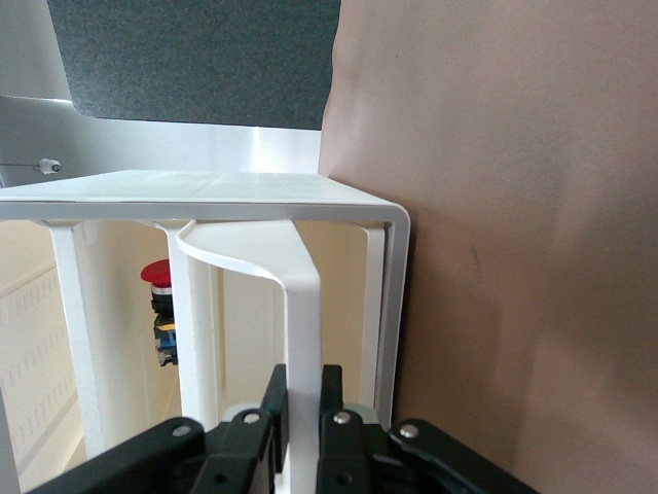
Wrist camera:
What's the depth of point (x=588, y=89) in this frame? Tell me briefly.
Close to 132 millimeters.

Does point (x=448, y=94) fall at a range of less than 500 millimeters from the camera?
Yes

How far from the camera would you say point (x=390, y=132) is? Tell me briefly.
The depth is 333 millimeters.

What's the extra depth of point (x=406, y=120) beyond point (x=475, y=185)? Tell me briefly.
Roughly 95 millimeters farther from the camera.

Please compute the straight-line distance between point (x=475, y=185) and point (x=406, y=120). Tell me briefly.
Approximately 115 millimeters.

